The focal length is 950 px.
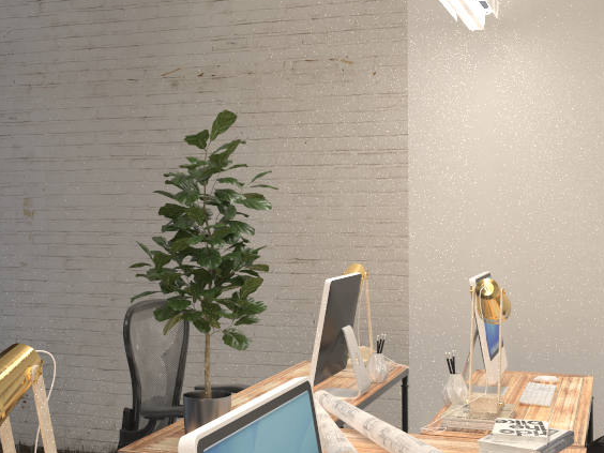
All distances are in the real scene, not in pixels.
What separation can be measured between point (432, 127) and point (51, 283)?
8.32 ft

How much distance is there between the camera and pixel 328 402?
349 centimetres

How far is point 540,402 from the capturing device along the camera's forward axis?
12.2 feet

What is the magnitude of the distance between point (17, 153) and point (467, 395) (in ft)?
11.5

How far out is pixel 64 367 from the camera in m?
5.85

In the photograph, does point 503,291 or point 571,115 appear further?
point 571,115

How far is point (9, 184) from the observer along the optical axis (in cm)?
596

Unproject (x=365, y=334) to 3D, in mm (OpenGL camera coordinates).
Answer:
(349, -593, -5256)

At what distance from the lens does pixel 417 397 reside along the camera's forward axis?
5.17 meters

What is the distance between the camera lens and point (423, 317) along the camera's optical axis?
5155 mm

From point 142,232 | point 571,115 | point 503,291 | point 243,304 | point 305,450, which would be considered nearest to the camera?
point 305,450

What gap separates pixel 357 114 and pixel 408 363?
139 cm

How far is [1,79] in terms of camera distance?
5.97m

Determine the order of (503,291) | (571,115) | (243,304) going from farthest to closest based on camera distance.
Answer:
(571,115) > (503,291) > (243,304)

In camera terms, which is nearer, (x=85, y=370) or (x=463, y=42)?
(x=463, y=42)

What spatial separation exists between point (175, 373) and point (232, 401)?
2.10 ft

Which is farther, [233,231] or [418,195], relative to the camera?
[418,195]

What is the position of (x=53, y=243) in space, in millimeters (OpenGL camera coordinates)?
(-1549, -107, -5868)

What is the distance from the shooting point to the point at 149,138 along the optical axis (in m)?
5.65

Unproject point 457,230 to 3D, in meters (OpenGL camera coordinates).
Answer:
(0.83, -0.02, -5.09)

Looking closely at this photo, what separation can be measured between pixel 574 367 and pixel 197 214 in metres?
2.73

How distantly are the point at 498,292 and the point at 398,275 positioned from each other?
5.92 ft

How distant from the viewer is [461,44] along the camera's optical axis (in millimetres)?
5065
